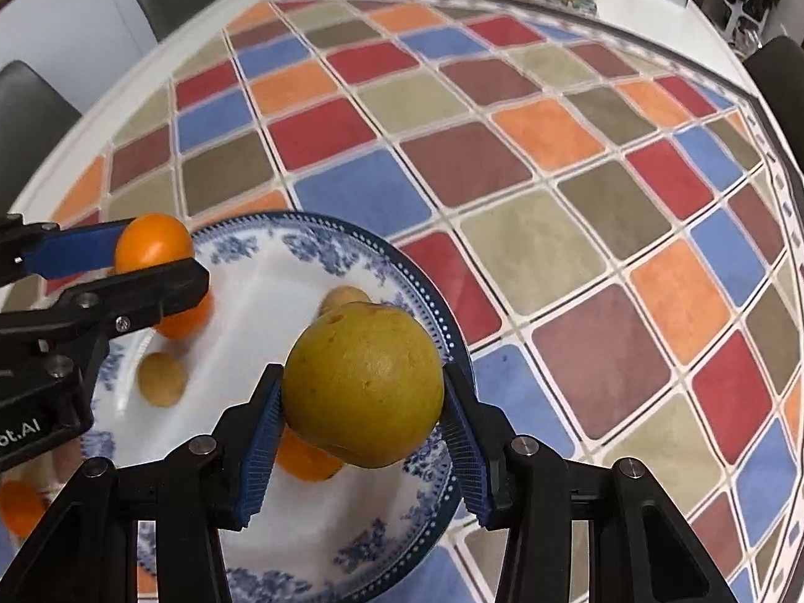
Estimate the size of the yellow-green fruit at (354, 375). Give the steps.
Actual span ≈ 4.6 cm
Edge pixels: (294, 344), (438, 419)
Apparent span = sqrt((438 - 294)^2 + (419 - 344)^2) = 162 px
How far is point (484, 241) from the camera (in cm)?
20.5
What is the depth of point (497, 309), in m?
0.19
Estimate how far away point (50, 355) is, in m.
0.07
